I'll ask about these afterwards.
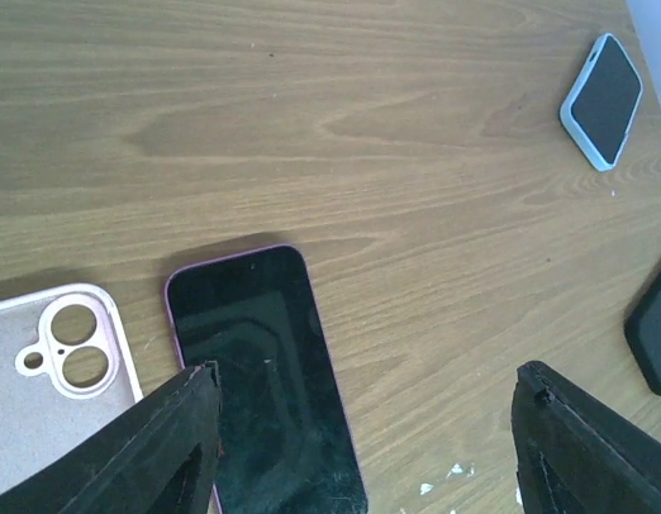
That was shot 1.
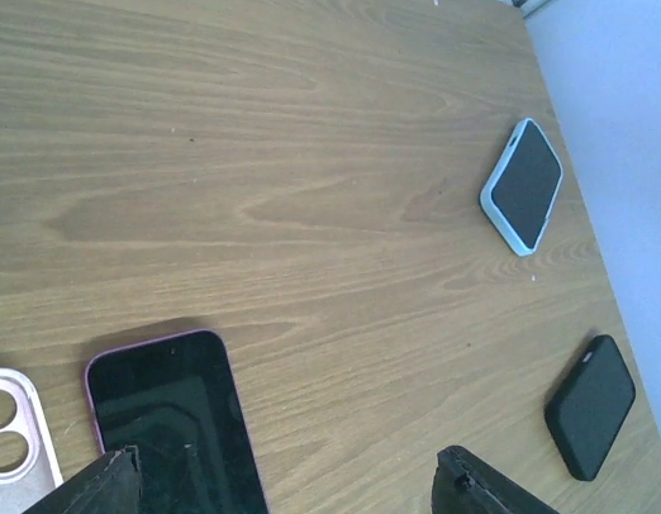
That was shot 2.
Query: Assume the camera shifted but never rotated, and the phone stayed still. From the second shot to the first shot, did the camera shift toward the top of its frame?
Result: No
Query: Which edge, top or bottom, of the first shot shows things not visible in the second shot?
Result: Bottom
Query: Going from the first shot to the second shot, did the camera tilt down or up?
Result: Up
